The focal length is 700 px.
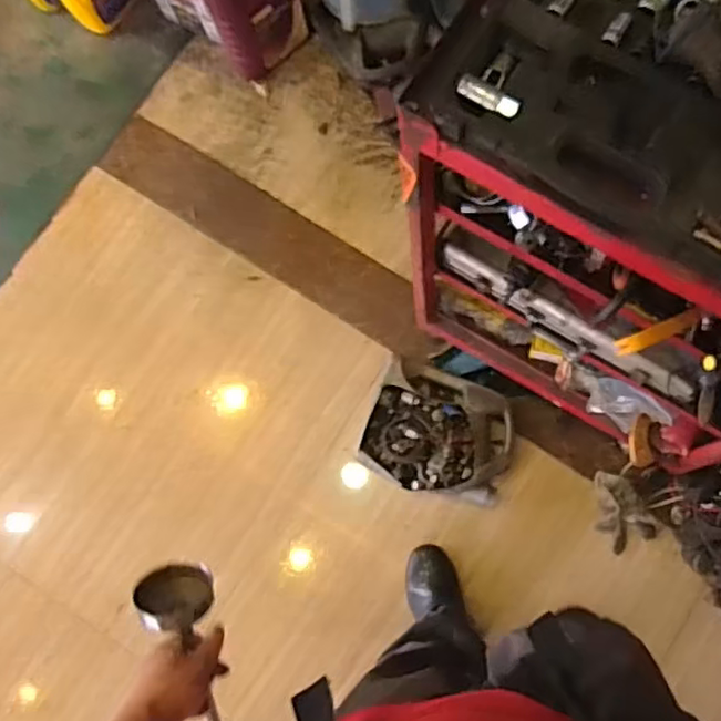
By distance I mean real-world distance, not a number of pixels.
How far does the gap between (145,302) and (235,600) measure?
693 millimetres

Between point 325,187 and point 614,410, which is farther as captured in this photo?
point 325,187

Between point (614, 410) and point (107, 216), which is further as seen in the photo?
point (107, 216)

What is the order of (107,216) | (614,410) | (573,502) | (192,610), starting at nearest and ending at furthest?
(192,610)
(614,410)
(573,502)
(107,216)

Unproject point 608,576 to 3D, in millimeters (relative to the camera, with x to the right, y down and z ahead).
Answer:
(522, 454, 1384)

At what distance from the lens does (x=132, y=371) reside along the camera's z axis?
1.631 metres

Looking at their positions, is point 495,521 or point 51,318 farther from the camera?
point 51,318

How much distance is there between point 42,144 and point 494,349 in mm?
1216

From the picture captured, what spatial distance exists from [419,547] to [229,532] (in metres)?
0.407

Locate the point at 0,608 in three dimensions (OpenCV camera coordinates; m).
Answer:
(-0.748, 0.525, 1.518)

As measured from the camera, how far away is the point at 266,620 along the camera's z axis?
1.465 m

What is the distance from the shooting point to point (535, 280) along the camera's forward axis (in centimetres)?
108.2

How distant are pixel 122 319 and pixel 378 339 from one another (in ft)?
1.899

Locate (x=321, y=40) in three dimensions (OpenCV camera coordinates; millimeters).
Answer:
(-80, -740, 1743)

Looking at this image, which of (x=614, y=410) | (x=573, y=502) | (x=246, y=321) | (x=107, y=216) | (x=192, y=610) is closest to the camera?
(x=192, y=610)

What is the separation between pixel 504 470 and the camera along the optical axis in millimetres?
1446

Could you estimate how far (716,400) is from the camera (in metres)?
1.018

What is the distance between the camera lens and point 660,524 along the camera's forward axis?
137.5cm

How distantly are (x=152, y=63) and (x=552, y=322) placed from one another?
128.0 cm

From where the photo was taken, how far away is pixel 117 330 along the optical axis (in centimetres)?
165.9

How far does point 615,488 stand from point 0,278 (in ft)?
4.849

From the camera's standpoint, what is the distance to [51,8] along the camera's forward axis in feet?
6.212

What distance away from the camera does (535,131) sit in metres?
0.712
